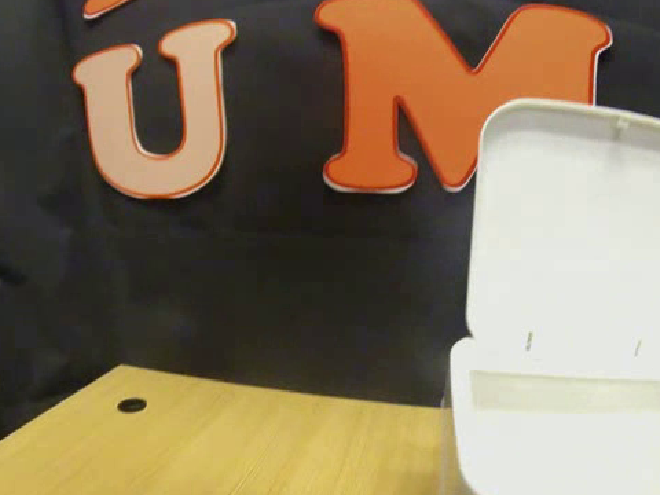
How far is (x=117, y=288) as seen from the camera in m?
0.71

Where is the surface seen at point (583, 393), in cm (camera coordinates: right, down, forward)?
(19.0, 11.1, 26.8)

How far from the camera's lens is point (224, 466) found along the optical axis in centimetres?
47.7

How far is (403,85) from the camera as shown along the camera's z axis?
479mm

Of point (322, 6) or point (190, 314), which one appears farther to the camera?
point (190, 314)

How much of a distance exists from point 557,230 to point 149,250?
58.8 cm

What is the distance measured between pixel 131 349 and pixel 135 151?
1.366 ft

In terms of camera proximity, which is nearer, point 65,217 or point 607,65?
point 607,65

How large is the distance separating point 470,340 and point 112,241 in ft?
2.00

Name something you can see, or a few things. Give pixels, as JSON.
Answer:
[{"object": "bin", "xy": [619, 479]}]

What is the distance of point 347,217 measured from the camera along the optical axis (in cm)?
55.3

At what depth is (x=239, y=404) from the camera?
2.078ft

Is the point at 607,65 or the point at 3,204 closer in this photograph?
the point at 607,65

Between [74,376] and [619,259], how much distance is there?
2.777ft

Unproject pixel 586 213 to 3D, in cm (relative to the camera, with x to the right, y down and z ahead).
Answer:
(16.5, -3.2, 25.1)

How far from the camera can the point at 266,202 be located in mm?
578

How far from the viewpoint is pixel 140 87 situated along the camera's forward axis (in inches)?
22.42

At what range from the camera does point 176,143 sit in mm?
585
